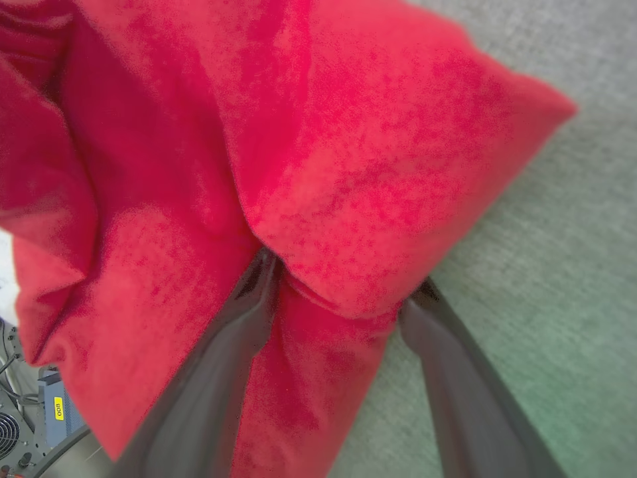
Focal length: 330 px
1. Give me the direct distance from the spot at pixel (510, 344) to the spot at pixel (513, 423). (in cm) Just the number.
2.0
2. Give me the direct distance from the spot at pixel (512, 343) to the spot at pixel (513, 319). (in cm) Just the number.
0.6
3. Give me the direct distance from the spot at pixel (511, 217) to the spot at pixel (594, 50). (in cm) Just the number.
3.6
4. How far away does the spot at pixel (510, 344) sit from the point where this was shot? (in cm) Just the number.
7.2
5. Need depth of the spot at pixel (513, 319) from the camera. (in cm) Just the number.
7.1
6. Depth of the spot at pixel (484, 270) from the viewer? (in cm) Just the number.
7.2
